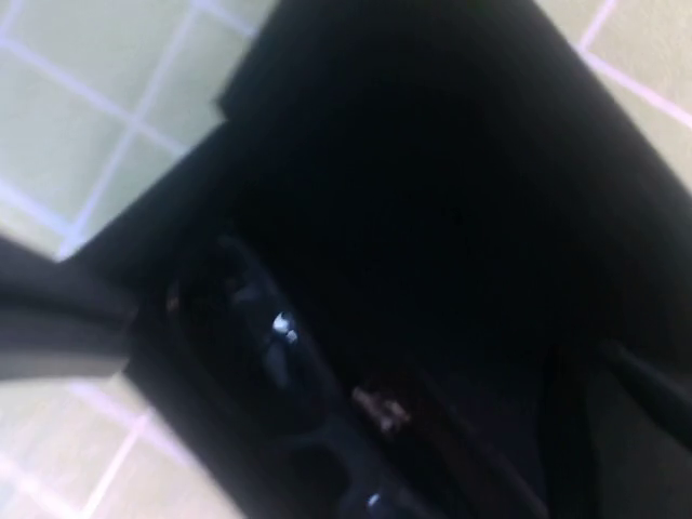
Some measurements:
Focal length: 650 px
At what distance from the camera does the surface at (18,436) appear? Use cm.

21.4

I'd like the distance from the camera to the surface at (444,164). Use cm.

17.9

please estimate depth for the surface at (21,49)
Use cm.

20.4

